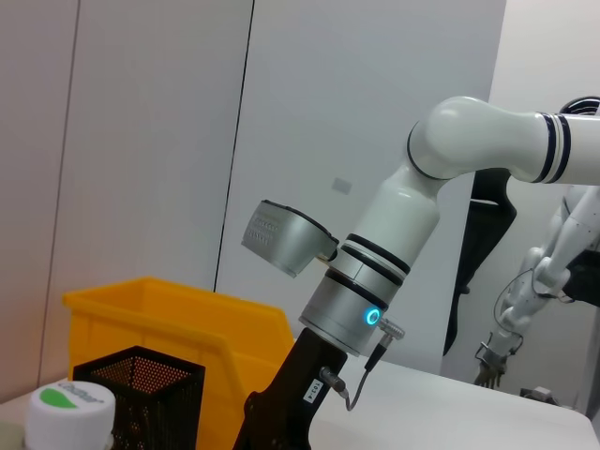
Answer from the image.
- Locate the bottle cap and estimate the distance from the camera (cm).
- [70, 407], 21 cm
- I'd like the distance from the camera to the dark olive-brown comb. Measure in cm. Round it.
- not in frame
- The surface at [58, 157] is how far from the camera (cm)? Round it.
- 59 cm
